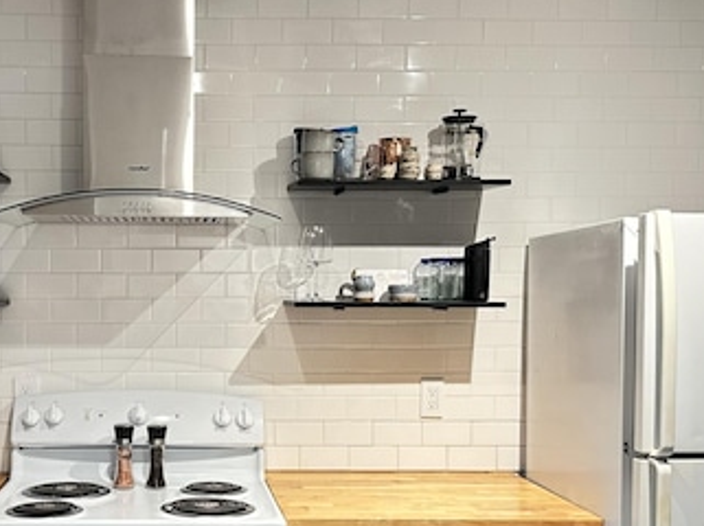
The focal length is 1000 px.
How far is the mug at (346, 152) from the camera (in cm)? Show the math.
Endpoints: (346, 125), (348, 179)
Real size ≈ 16.3 cm
Size in the image = sqrt((348 - 346)^2 + (179 - 125)^2) = 54 px
Distance = focal length * real size / size in the image = 1000 * 16.3 / 54 = 301.9 cm
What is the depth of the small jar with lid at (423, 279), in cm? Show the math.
Endpoints: (425, 258), (425, 300)
Real size ≈ 13.0 cm
Size in the image = 300 - 258 = 42 px
Distance = focal length * real size / size in the image = 1000 * 13.0 / 42 = 309.5 cm
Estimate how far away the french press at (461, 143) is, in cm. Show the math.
Endpoints: (462, 108), (466, 179)
Real size ≈ 21.4 cm
Size in the image = sqrt((466 - 462)^2 + (179 - 108)^2) = 71 px
Distance = focal length * real size / size in the image = 1000 * 21.4 / 71 = 301.4 cm
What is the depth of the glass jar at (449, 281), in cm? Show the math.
Endpoints: (451, 256), (450, 300)
Real size ≈ 13.2 cm
Size in the image = sqrt((451 - 450)^2 + (300 - 256)^2) = 44 px
Distance = focal length * real size / size in the image = 1000 * 13.2 / 44 = 300.0 cm
